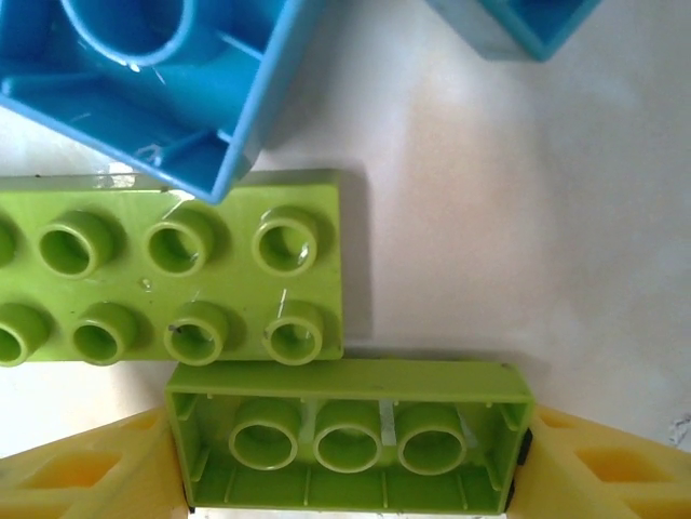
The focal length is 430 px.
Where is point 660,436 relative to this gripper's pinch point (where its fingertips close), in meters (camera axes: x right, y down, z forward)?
(0.070, 0.003, 0.001)

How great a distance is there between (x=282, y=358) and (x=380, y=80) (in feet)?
0.152

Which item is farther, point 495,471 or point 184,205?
point 495,471

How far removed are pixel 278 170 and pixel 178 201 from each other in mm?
17

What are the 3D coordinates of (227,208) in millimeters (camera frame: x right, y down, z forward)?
(-18, -8, 63)

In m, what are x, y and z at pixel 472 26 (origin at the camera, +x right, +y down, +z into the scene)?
(0.015, -0.028, 0.050)

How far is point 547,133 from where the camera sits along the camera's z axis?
67 mm

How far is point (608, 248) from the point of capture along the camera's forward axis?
75mm

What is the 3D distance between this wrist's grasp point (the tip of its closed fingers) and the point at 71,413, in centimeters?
6.2

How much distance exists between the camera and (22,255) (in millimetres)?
67

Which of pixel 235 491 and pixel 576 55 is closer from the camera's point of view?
pixel 576 55

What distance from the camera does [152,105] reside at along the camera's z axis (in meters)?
0.061

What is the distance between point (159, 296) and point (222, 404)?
0.025 metres

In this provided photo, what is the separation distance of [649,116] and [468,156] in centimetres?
2.8

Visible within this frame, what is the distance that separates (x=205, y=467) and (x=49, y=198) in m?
0.060

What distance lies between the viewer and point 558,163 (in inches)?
2.71

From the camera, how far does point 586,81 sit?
0.208 ft

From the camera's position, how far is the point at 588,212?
0.237 feet

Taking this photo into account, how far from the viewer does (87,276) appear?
6.4 cm

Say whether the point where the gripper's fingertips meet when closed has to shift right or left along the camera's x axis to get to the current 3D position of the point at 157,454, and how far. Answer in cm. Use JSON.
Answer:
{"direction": "left", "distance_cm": 3.2}

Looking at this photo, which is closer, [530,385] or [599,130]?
[599,130]

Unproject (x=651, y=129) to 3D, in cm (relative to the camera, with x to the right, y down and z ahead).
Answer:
(4.8, -2.1, 6.6)

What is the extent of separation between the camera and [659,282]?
78mm

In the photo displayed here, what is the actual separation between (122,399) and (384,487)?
0.195 feet
